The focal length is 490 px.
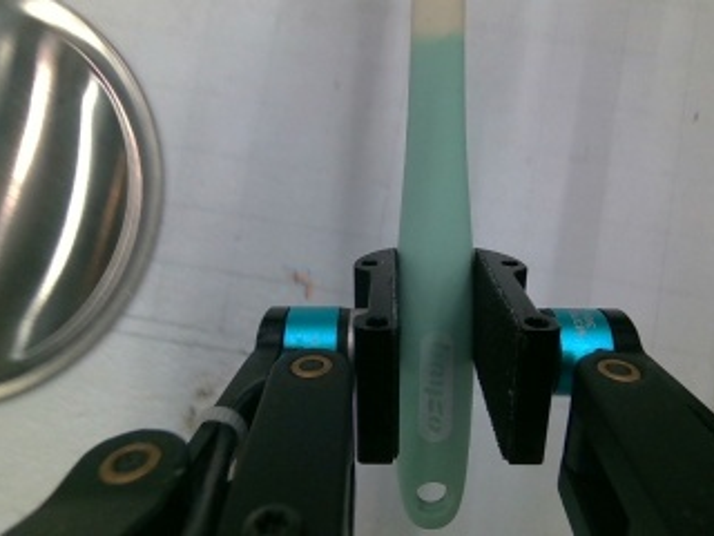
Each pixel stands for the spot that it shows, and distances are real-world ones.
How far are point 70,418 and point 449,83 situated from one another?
162 mm

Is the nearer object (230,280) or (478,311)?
(478,311)

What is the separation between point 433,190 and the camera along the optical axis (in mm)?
101

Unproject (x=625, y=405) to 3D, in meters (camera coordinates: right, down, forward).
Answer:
(0.034, 0.018, 0.059)

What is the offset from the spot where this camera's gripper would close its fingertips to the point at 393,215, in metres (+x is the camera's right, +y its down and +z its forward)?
(-0.005, -0.025, 0.051)

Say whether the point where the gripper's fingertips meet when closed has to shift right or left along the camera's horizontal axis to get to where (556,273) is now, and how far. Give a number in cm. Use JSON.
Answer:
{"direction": "right", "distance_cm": 5.0}

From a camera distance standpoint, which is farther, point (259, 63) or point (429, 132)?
point (259, 63)

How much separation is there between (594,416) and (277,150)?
135 mm

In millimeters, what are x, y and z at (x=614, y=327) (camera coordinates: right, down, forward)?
(40, 9, 73)

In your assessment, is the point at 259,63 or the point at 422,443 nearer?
the point at 422,443

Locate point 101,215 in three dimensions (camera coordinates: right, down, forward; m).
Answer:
(-0.085, -0.017, 0.166)

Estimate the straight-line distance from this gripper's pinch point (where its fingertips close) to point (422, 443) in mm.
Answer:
34

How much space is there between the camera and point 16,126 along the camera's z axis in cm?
16.8

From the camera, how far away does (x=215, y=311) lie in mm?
167

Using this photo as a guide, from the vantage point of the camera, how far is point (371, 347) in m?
0.073

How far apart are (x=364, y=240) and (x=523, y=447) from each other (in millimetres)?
99

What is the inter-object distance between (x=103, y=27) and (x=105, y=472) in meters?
0.171

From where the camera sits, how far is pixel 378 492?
16.1cm

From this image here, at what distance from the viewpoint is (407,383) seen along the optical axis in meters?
0.092

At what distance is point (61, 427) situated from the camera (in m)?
0.170

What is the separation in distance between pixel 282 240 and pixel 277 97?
49 mm

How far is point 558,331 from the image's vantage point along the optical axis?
7.1 cm

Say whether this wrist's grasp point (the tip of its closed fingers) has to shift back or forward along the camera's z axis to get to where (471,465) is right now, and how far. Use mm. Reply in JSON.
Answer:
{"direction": "forward", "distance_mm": 46}

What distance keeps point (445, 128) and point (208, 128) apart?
98 millimetres

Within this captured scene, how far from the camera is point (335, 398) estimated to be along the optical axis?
0.204 ft
